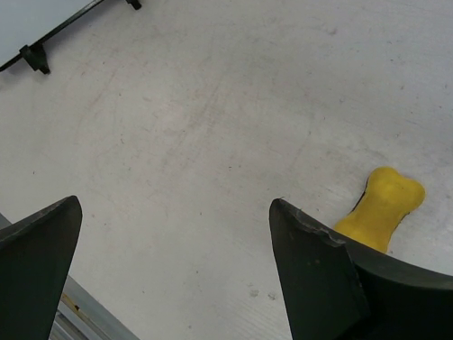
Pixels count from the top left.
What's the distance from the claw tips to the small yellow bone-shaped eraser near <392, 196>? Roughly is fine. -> Approx. 8 inches.
